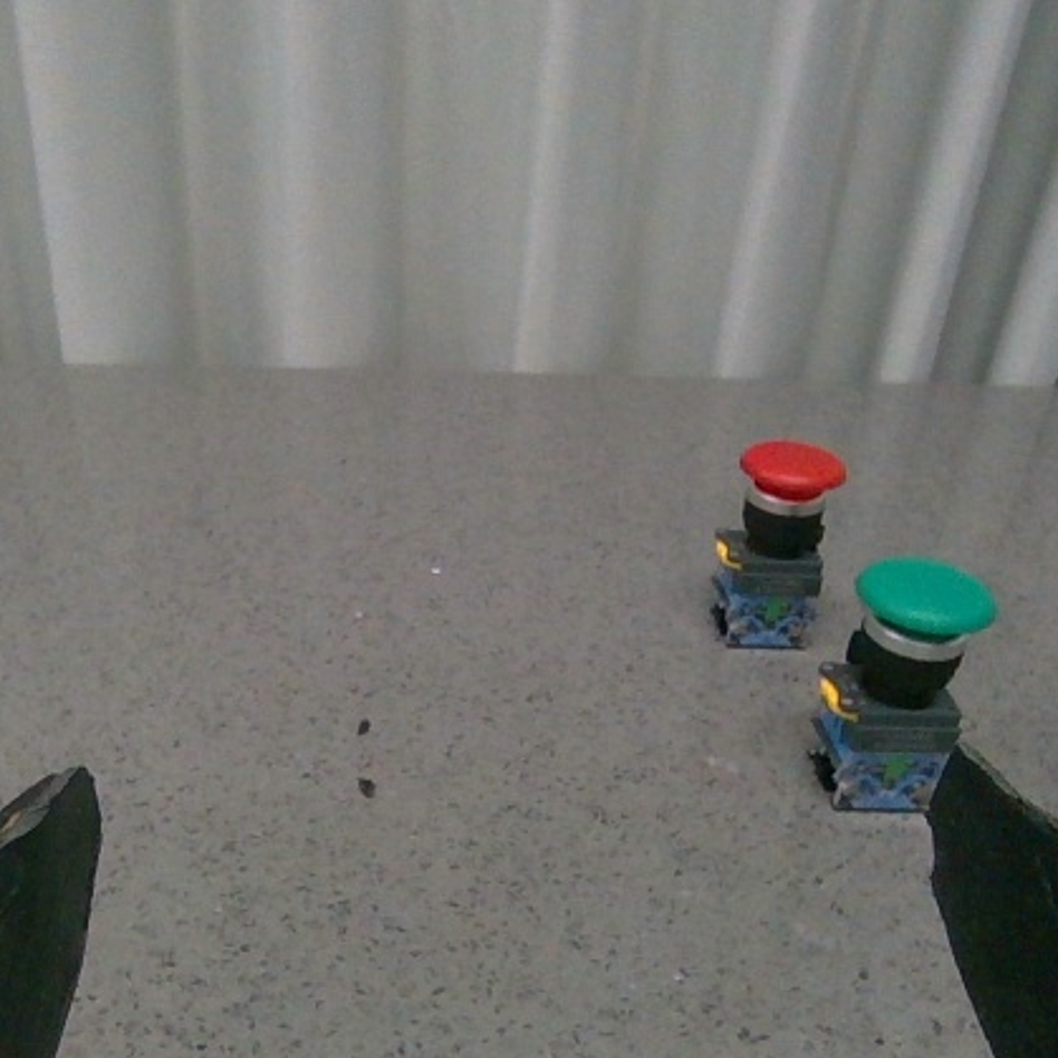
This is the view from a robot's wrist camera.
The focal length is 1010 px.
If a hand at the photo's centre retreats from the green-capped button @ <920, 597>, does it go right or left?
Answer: left
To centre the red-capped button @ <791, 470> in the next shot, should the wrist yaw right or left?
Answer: right
